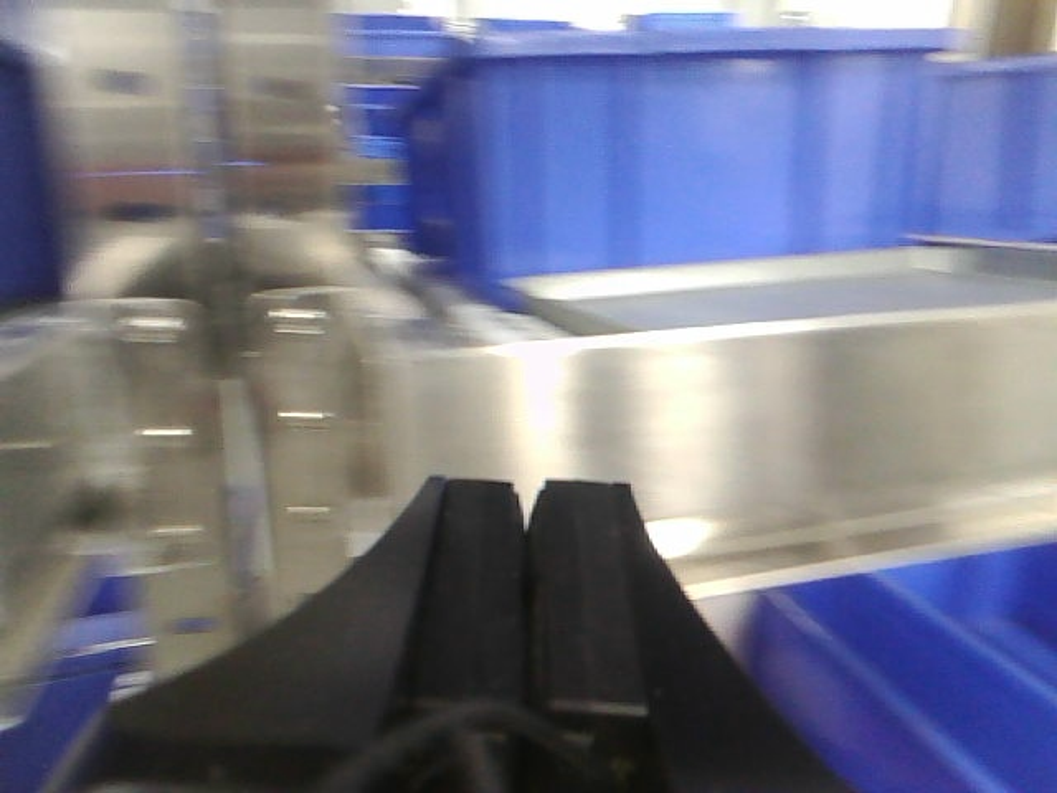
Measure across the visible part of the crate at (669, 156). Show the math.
Real span: about 39.8 cm
Endpoints: (412, 175), (913, 140)
Apparent span = sqrt((913 - 412)^2 + (175 - 140)^2) = 502 px
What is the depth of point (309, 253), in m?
0.361
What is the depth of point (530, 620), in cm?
8.5
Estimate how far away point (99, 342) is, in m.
0.359
